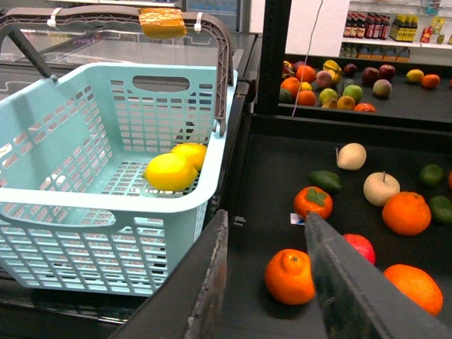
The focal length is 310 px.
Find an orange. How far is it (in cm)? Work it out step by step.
Location: (290, 277)
Edge pixels: (284, 249), (293, 305)
Span in the image = √((293 - 284)² + (305 - 249)²) = 57 px
True span ≈ 9.1 cm
Depth = focal length · true span / span in the image = 310 · 9.1 / 57 = 49.5 cm
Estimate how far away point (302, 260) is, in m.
0.52
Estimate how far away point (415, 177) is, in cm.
88.2
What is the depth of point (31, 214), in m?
0.39
